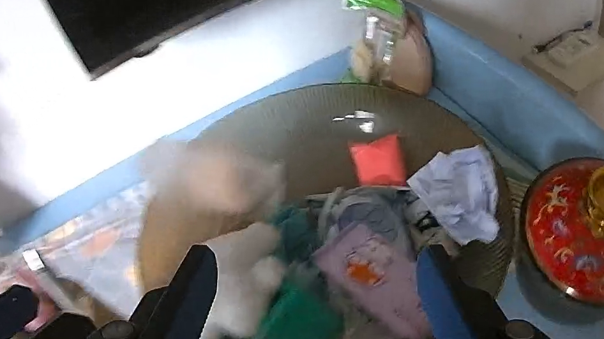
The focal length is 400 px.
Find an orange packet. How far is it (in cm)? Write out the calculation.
Position in the image: (377, 159)
Endpoints: (354, 170), (404, 157)
Apparent span = √((404 - 354)² + (170 - 157)²) = 52 px
Actual span ≈ 4.5 cm
Depth = focal length · actual span / apparent span = 400 · 4.5 / 52 = 34.6 cm
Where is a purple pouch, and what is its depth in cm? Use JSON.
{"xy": [373, 274], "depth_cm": 23.8}
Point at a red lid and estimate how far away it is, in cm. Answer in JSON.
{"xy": [600, 232], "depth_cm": 17.2}
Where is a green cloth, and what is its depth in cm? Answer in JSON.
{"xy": [294, 328], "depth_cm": 21.6}
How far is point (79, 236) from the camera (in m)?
0.41
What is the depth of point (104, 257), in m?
0.37
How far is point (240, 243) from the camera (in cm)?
25.8
